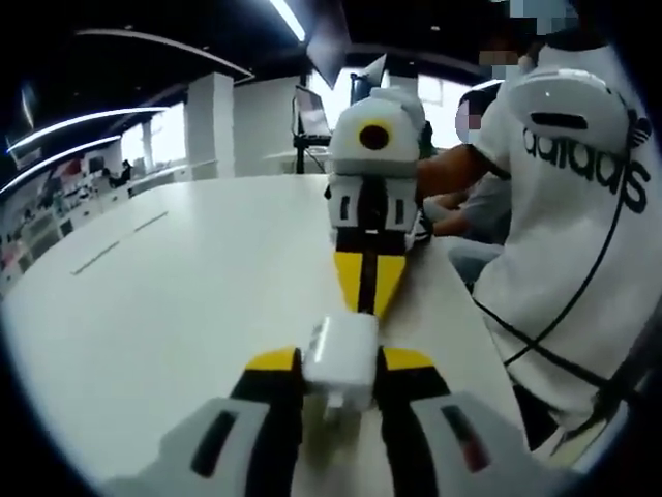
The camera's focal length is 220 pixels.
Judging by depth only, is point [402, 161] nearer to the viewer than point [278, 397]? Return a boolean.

false

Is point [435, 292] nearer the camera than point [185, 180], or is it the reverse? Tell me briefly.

Point [435, 292] is nearer the lens.

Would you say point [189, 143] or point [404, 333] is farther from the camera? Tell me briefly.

Point [189, 143] is the farther one.

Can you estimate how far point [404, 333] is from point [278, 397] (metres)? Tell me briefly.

approx 0.113 m

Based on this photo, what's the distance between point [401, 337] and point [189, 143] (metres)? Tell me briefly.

About 5.231 m apart.

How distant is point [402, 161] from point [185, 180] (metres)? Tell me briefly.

My estimate is 3.496 m.

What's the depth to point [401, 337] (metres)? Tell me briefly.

It's 0.147 m away.

